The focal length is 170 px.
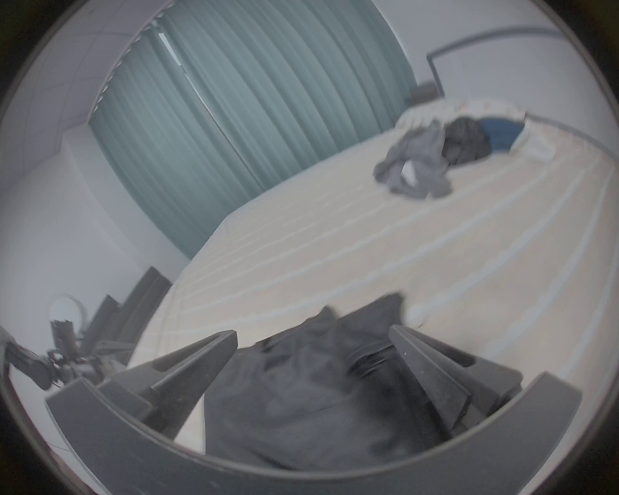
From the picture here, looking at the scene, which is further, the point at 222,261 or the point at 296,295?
the point at 222,261

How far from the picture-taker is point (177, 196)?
155.4cm

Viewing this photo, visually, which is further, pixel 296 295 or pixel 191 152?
pixel 191 152

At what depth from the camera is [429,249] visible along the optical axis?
206mm

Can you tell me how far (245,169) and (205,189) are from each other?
0.520 meters

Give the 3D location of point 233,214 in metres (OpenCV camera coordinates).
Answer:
(-0.622, -0.277, 1.284)

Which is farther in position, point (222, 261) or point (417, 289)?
point (222, 261)

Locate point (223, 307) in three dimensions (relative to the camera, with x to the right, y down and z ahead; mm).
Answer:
(-203, 140, 357)

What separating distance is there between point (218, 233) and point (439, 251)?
1191mm

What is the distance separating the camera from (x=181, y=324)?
40.3 centimetres

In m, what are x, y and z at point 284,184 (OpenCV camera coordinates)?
(-0.174, -0.441, 1.113)

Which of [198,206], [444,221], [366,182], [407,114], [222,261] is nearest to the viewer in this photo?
[444,221]

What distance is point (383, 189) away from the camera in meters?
0.386

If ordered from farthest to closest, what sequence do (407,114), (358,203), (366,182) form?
(407,114)
(366,182)
(358,203)

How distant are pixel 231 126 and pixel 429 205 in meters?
1.604

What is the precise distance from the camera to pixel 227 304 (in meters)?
0.361

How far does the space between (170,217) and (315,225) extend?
2211 millimetres

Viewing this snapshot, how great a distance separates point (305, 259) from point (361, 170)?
0.435m

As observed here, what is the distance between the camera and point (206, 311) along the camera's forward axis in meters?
0.383

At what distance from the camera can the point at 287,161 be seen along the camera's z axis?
137.4 centimetres

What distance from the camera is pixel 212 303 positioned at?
1.311ft

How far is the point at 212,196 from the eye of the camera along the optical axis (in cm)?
157.1

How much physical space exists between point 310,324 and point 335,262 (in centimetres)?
11.8
